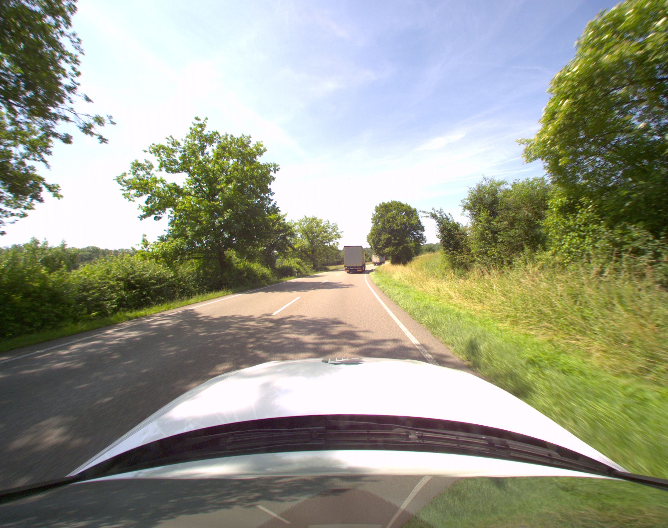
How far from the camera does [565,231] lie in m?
7.39

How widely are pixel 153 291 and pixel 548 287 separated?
14190 millimetres

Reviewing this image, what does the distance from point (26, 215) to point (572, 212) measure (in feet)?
56.3

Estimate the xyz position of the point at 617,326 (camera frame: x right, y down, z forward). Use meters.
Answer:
(3.90, 0.88, 3.50)

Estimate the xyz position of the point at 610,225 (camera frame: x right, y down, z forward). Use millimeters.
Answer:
(6558, -872, 6027)

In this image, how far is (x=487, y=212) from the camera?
11251mm

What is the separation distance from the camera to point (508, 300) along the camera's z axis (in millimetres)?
6102

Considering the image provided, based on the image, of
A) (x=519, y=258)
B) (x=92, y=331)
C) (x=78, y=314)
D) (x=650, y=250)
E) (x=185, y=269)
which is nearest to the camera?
(x=650, y=250)

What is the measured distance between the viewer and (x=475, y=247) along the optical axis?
12149mm

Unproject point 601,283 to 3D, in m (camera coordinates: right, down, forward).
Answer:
(5.47, 0.42, 5.20)

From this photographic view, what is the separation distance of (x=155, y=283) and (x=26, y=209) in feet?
15.2

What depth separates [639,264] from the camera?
5482 millimetres

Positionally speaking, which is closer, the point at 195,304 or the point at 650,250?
the point at 650,250

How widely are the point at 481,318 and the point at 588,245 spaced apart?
3.63 meters

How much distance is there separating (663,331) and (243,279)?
66.2 ft

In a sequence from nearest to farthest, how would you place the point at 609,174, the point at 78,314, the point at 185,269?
the point at 609,174 → the point at 78,314 → the point at 185,269

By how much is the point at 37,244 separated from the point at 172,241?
15.9 m

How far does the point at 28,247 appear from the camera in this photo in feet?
68.0

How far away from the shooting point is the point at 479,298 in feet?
22.6

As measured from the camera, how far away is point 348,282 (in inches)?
814

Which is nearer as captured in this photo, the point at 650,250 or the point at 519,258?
the point at 650,250

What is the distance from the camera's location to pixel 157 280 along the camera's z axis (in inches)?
459
